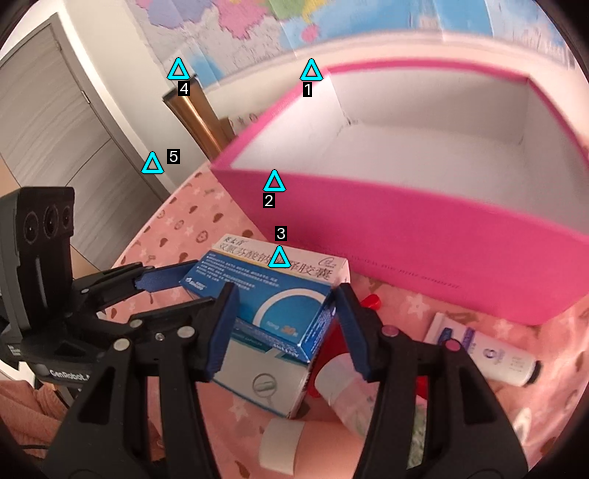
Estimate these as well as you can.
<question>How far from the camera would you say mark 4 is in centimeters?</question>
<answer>46.4 cm</answer>
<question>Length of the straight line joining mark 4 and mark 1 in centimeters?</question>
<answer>42.0 cm</answer>
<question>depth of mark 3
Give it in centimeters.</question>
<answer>14.5 cm</answer>
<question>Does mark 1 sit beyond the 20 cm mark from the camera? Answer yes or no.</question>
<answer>Yes</answer>
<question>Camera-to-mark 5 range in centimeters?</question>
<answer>119.8 cm</answer>
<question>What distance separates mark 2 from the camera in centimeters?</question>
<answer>13.5 cm</answer>
